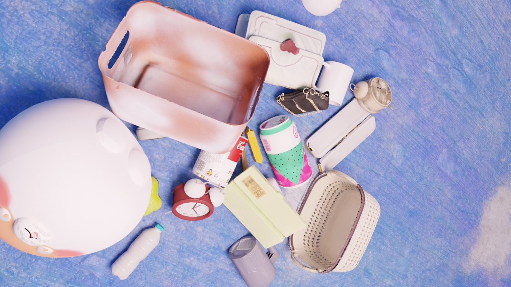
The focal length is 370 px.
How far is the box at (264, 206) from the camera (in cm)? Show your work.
Endpoints: (235, 177), (289, 235)
Real size ≈ 18.3 cm
Apparent size = √((289 − 235)² + (235 − 177)²) = 79 px
Distance = focal length × real size ÷ apparent size = 370 × 18.3 ÷ 79 = 85.7 cm
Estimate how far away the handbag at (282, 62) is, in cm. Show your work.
Endpoints: (235, 32), (323, 62)
Real size ≈ 21.0 cm
Apparent size = √((323 − 235)² + (62 − 32)²) = 93 px
Distance = focal length × real size ÷ apparent size = 370 × 21.0 ÷ 93 = 83.5 cm
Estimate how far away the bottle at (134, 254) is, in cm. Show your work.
Endpoints: (161, 225), (115, 275)
Real size ≈ 14.9 cm
Apparent size = √((161 − 115)² + (275 − 225)²) = 68 px
Distance = focal length × real size ÷ apparent size = 370 × 14.9 ÷ 68 = 81.1 cm
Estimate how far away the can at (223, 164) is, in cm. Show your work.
Endpoints: (242, 136), (219, 186)
Real size ≈ 12.2 cm
Apparent size = √((242 − 219)² + (186 − 136)²) = 55 px
Distance = focal length × real size ÷ apparent size = 370 × 12.2 ÷ 55 = 82.1 cm
